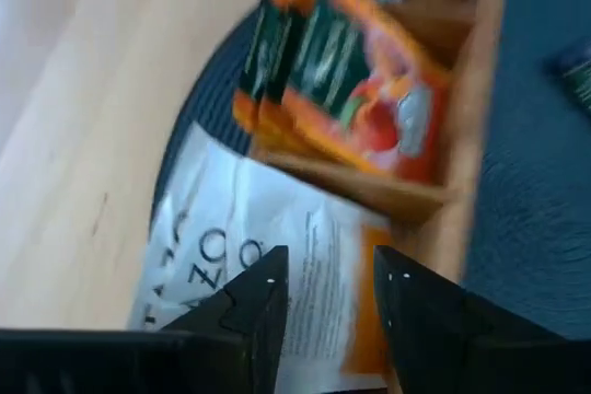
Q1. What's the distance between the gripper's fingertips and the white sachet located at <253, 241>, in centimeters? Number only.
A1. 2.2

